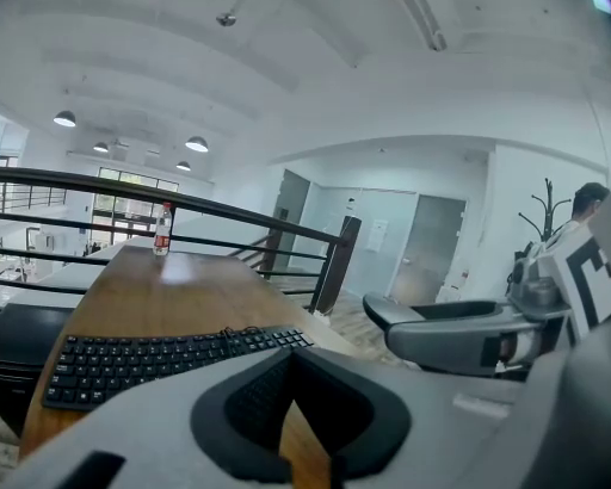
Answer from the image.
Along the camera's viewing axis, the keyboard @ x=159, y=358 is 17 centimetres out.
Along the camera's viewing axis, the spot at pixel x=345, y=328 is 209 centimetres out.
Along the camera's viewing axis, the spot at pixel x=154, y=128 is 404 centimetres out.
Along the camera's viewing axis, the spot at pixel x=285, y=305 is 55 centimetres out.
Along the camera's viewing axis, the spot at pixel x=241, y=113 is 390 centimetres out.
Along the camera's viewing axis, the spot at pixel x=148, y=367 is 15 centimetres out.
